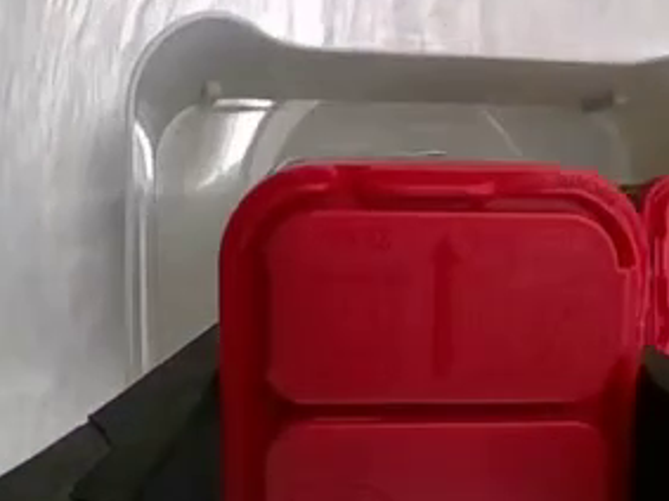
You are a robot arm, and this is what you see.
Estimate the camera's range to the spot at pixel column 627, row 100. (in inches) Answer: 10.5 in
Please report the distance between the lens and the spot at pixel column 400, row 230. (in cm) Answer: 7.9 cm
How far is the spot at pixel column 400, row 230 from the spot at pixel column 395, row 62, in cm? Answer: 19.2 cm
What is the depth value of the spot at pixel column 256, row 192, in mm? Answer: 79 mm
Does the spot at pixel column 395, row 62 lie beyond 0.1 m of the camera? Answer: yes
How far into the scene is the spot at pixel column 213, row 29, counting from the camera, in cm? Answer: 25.5 cm
